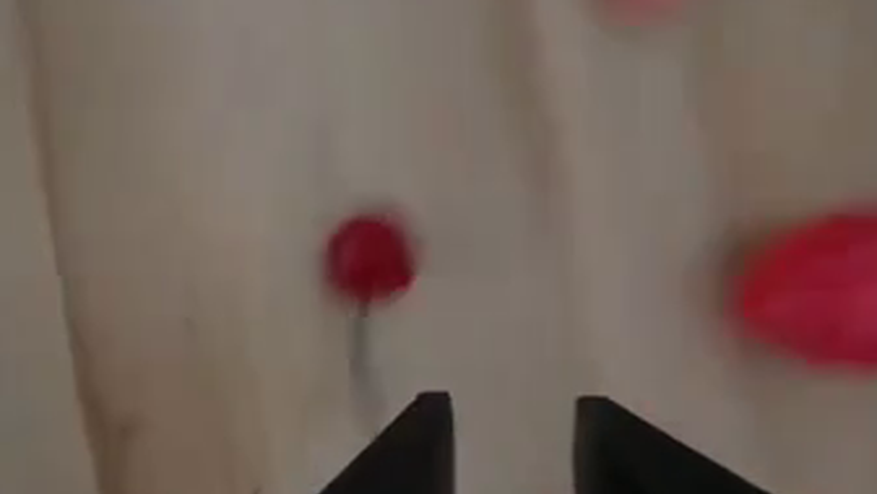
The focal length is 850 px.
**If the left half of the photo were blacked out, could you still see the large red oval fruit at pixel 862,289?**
yes

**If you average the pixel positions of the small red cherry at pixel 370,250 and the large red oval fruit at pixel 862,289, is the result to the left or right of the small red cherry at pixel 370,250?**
right

